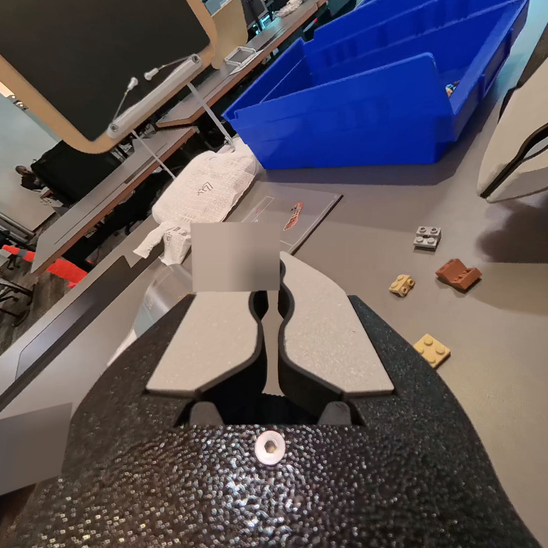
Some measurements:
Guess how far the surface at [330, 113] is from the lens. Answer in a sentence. It's about 26.8 cm away.
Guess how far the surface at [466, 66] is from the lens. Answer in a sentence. It's about 32.0 cm away.
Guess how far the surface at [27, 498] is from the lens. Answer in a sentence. It's about 25.1 cm away.
